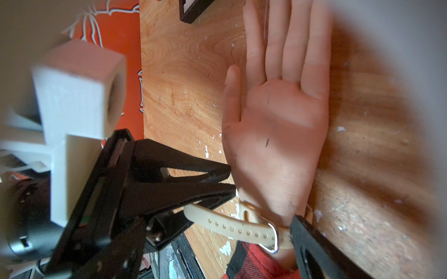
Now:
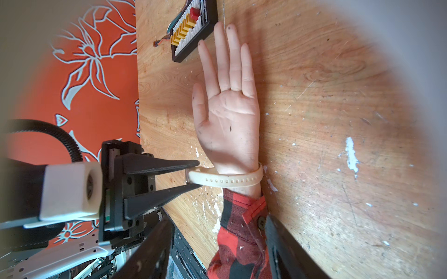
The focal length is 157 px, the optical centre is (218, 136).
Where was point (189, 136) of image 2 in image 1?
[198, 128]
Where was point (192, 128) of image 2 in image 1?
[202, 119]
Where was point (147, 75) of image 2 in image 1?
[150, 40]
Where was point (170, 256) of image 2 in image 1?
[171, 246]
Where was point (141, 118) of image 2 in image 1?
[144, 92]
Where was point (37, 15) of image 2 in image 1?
out of view
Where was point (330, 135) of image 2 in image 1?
out of view
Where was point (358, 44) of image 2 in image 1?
out of view
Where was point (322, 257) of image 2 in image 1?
out of view
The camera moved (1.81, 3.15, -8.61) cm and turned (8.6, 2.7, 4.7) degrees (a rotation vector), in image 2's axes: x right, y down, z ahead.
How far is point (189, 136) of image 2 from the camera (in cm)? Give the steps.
Match in image 1: (198, 128)
Lens distortion: small
Corrected for the turn = (198, 128) rotated by (-8.6, -2.7, -4.7) degrees = (191, 154)
Parallax in y = 154 − 136 = 18 px
Pixels from centre = 154 − 136 = 18 px
Depth = (focal length × move down − pixels from centre × move ahead) / parallax = (157 × 3.15 − 18 × (-8.61)) / 18 = (494.55 − (-154.98)) / 18 = 649.53 / 18 = 36.1 cm
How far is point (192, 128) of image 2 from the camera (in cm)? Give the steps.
Match in image 1: (202, 119)
Lens distortion: small
Corrected for the turn = (202, 119) rotated by (-8.6, -2.7, -4.7) degrees = (194, 144)
Parallax in y = 144 − 128 = 16 px
Pixels from centre = 144 − 136 = 8 px
Depth = (focal length × move down − pixels from centre × move ahead) / parallax = (157 × 3.15 − 8 × (-8.61)) / 16 = (494.55 − (-68.88)) / 16 = 563.43 / 16 = 35.2 cm
